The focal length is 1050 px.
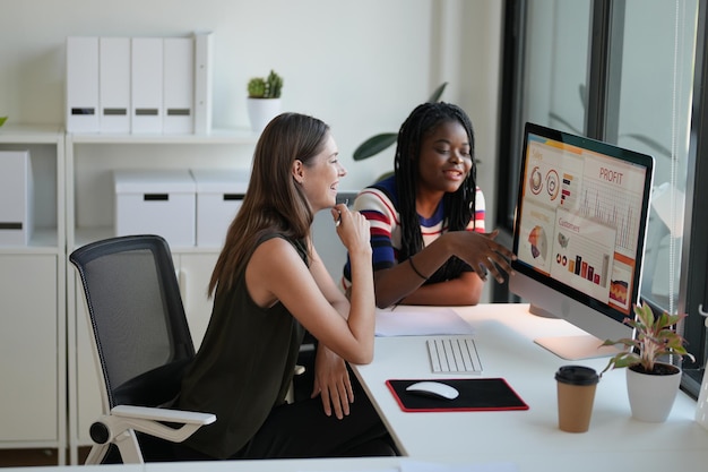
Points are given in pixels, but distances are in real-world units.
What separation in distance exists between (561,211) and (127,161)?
2107 mm

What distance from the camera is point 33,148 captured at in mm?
3916

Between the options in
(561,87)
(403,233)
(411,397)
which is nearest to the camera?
(411,397)

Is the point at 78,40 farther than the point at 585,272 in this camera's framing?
Yes

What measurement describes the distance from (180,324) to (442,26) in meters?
1.98

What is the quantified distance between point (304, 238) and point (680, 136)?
1.01 metres

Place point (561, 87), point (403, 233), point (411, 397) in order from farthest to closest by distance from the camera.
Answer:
point (561, 87)
point (403, 233)
point (411, 397)

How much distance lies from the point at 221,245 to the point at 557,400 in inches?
74.4

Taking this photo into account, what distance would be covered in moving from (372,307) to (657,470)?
0.79 m

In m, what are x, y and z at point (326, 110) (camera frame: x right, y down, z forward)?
(-0.11, -0.49, 4.07)

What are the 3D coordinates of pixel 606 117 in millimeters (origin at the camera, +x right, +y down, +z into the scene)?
(742, -349, 3080)

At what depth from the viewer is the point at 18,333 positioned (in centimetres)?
364

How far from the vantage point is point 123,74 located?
3646 mm

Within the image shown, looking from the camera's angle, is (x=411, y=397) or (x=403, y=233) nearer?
(x=411, y=397)

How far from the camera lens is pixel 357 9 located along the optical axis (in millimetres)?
4027

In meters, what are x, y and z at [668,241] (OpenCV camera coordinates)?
(0.81, 0.01, 2.70)

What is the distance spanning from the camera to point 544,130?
7.86 feet

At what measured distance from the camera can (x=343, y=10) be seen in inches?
158

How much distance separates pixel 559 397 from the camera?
1.89 meters

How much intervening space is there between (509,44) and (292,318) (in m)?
2.08

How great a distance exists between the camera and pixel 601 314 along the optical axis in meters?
2.22

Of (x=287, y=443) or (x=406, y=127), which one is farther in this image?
(x=406, y=127)

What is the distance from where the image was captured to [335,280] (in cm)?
321
